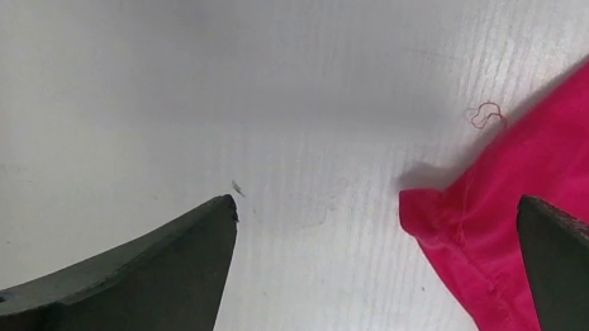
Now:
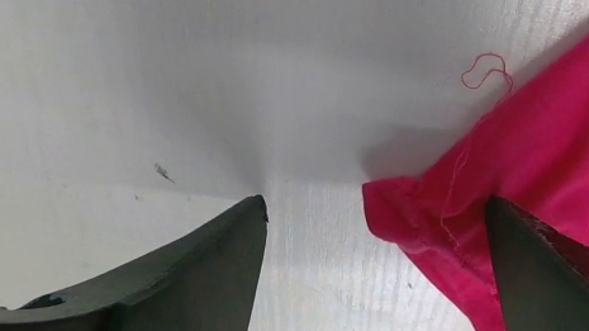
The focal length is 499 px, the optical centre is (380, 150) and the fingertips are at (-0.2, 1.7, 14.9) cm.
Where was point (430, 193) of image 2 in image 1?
[450, 203]
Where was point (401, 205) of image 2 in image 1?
[427, 210]
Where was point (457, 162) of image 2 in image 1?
[469, 180]
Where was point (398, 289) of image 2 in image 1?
[413, 292]
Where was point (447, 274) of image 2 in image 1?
[456, 271]
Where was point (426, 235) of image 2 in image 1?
[443, 233]
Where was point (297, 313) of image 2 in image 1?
[328, 315]
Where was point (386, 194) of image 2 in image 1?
[418, 201]
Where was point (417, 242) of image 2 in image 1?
[435, 239]
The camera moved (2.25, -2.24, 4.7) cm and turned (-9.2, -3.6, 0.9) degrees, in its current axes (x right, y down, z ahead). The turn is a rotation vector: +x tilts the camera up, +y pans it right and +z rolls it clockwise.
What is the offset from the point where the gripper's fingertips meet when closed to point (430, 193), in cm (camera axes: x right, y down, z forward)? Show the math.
Match in image 1: (450, 203)
Lens distortion: small
Corrected for the turn = (450, 203) rotated by (9.2, 3.6, -0.9) degrees = (482, 121)
Shift in y = 121 − 193 = -72 px
Pixels from centre = 121 − 150 = -29 px
Depth = (focal length × move down − pixels from centre × move ahead) ÷ shift = (499 × (-2.24) − (-29) × 4.7) ÷ (-72) = (-1117.76 − (-136.3)) ÷ (-72) = -981.46 ÷ (-72) = 13.6 cm
Right of the camera = (x − centre x) × depth ÷ focal length = (430 − 380) × 13.6 ÷ 499 = 1.4 cm
Down from the camera = (y − centre y) × depth ÷ focal length = (193 − 150) × 13.6 ÷ 499 = 1.2 cm
Offset = (right, down, depth) − fingertips = (1.4, 1.2, 13.6) − (-0.2, 1.7, 14.9) = (1.6, -0.5, -1.3) cm
Would the fingertips close on that exact spot? maybe
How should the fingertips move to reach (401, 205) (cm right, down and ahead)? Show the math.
Match in image 1: (427, 210)
Lens distortion: small
Corrected for the turn = (427, 210) rotated by (9.2, 3.6, -0.9) degrees = (459, 129)
Shift in y = 129 − 205 = -76 px
Pixels from centre = 129 − 150 = -21 px
Depth = (focal length × move down − pixels from centre × move ahead) ÷ shift = (499 × (-2.24) − (-21) × 4.7) ÷ (-76) = (-1117.76 − (-98.7)) ÷ (-76) = -1019.06 ÷ (-76) = 13.4 cm
Right of the camera = (x − centre x) × depth ÷ focal length = (401 − 380) × 13.4 ÷ 499 = 0.6 cm
Down from the camera = (y − centre y) × depth ÷ focal length = (205 − 150) × 13.4 ÷ 499 = 1.5 cm
Offset = (right, down, depth) − fingertips = (0.6, 1.5, 13.4) − (-0.2, 1.7, 14.9) = (0.8, -0.2, -1.5) cm
Would the fingertips close on that exact spot? maybe
